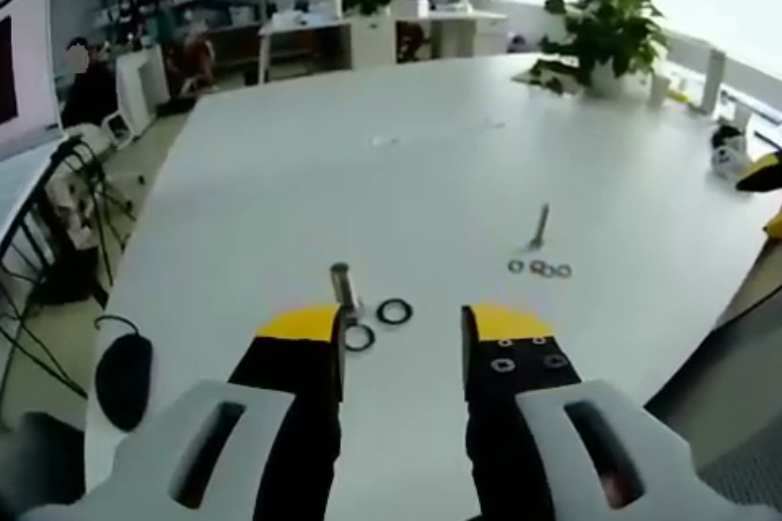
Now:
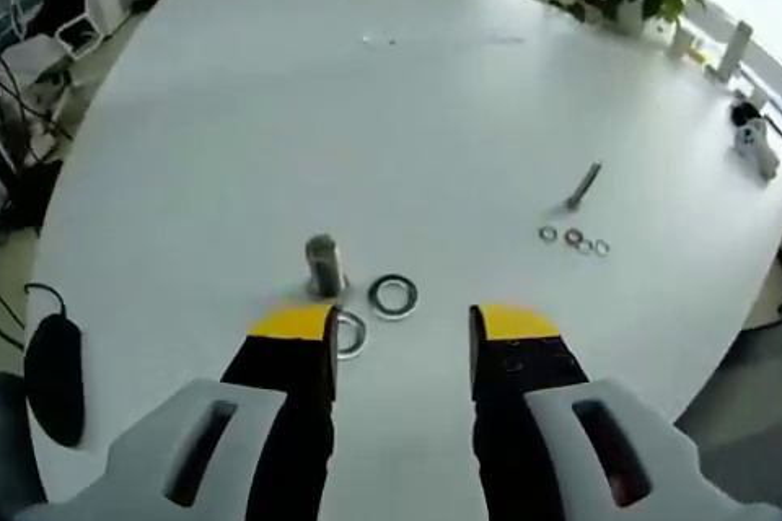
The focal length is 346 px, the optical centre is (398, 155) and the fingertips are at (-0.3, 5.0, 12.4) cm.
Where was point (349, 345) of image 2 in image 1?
[360, 345]
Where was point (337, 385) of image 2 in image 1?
[344, 386]
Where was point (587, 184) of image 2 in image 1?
[542, 223]
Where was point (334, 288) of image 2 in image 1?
[350, 304]
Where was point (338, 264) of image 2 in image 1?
[351, 286]
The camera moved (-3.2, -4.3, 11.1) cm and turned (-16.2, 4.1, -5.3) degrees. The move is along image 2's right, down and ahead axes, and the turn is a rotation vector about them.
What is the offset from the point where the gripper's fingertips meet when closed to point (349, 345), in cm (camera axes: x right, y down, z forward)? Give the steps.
Match in image 1: (360, 345)
Lens distortion: noticeable, but triangulation still works here
Corrected for the turn = (360, 345) rotated by (16.2, -4.1, 5.3) degrees = (328, 229)
Disparity in y = 229 − 345 = -116 px
Pixels from centre = 229 − 155 = 74 px
Depth = (focal length × move down − pixels from centre × move ahead) / disparity = (346 × (-4.3) − 74 × 11.1) / (-116) = (-1487.8 − 821.4) / (-116) = -2309.2 / (-116) = 19.9 cm
Right of the camera ≈ -3.2 cm
Down from the camera ≈ 12.4 cm
Offset = (right, down, depth) − fingertips = (-3.2, 12.4, 19.9) − (-0.3, 5.0, 12.4) = (-2.9, 7.4, 7.5) cm
Between the fingers? no
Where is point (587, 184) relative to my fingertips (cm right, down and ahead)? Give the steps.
Match in image 1: (542, 223)
Lens distortion: too large to triangulate
Depth ≈ 28.1 cm
Right of the camera ≈ 17.2 cm
Down from the camera ≈ 2.7 cm
Offset = (right, down, depth) − fingertips = (17.2, 2.7, 28.1) − (-0.3, 5.0, 12.4) = (17.5, -2.3, 15.7) cm
Between the fingers? no
